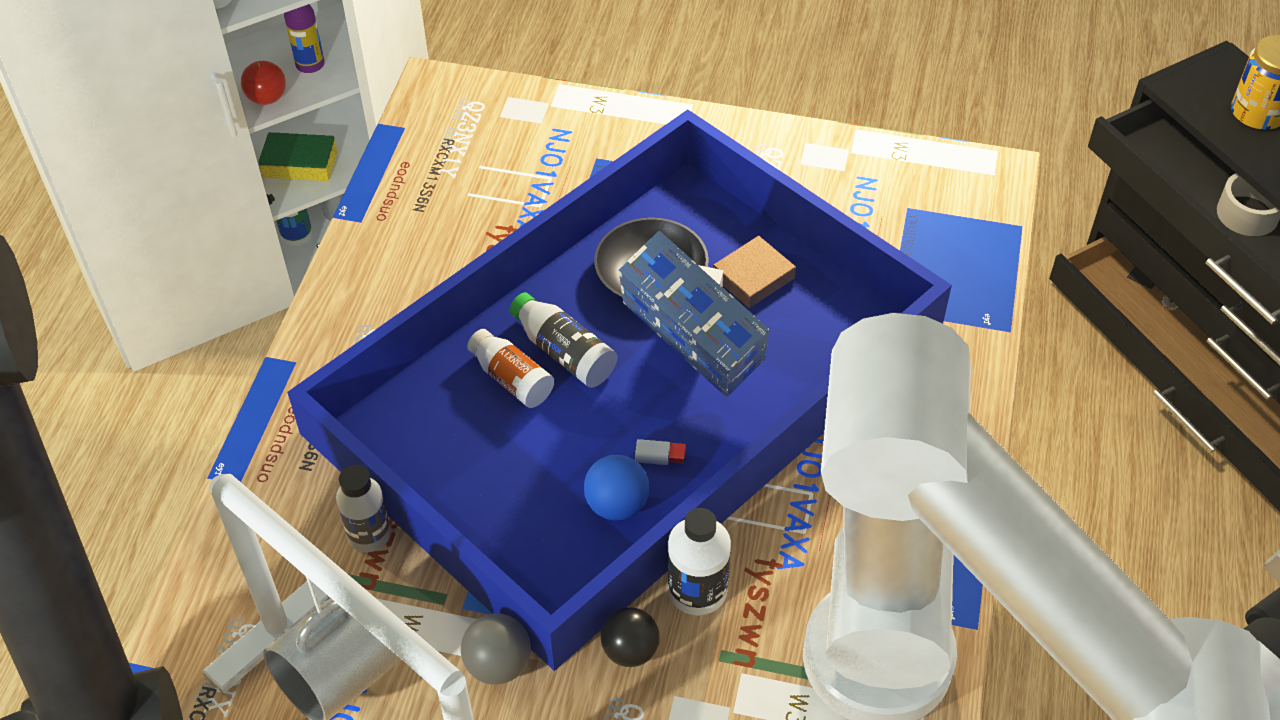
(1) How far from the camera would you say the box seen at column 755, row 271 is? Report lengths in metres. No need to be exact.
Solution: 1.8 m
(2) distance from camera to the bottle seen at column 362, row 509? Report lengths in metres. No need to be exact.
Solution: 1.5 m
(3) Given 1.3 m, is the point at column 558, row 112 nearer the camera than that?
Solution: nope
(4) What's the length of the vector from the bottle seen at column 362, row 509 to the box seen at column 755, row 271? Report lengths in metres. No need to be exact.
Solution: 0.5 m
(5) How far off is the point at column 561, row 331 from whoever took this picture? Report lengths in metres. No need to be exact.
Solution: 1.7 m
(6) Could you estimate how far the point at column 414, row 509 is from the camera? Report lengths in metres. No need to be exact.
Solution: 1.6 m
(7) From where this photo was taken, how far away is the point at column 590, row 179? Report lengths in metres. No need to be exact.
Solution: 1.8 m
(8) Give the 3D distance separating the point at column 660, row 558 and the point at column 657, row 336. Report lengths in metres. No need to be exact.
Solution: 0.3 m
